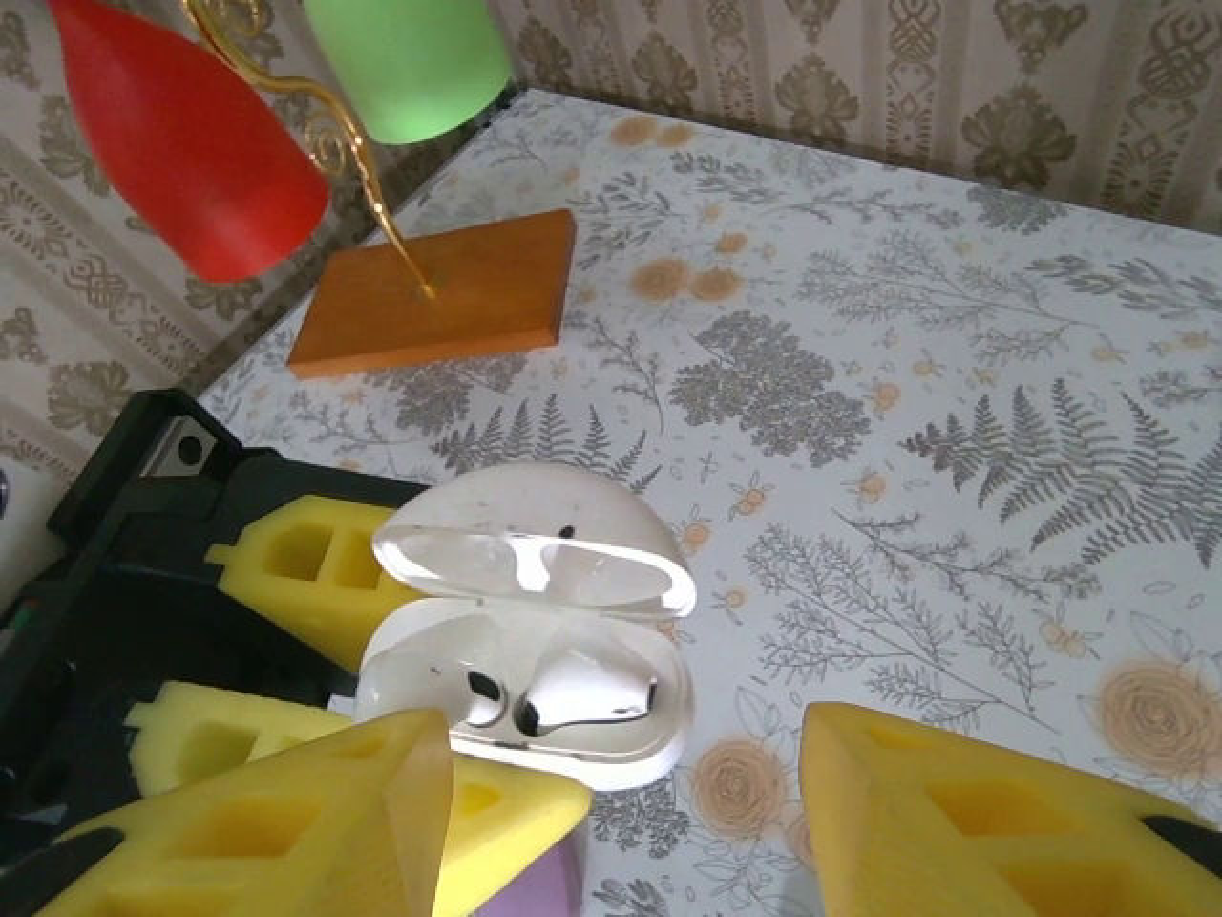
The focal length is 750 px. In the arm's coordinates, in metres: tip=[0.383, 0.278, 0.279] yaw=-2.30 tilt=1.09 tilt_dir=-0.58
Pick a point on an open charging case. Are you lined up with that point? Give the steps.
Open charging case: pixel (526, 575)
Where the gripper would land if it went straight down: (638, 754)
Error right in the picture ~ -0.014 m
Error up in the picture ~ 0.024 m
Picture right, in the arm's axes = (cos(yaw), sin(yaw)) = (cos(-2.30), sin(-2.30)) = (-0.666, -0.746)
Picture up, in the arm's axes = (-sin(yaw), cos(yaw)) = (0.746, -0.666)
Move = error right * picture right + error up * picture up = -0.014 * (-0.666, -0.746) + 0.024 * (0.746, -0.666) = (0.027, -0.006) m
New position = tip + move = (0.383, 0.278) + (0.027, -0.006) = (0.410, 0.272) m
Distance to move = sqrt(0.027**2 + (-0.006)**2) = 0.028 m
Lined up (within 0.02 m)? 0.028 >= 0.02, so no
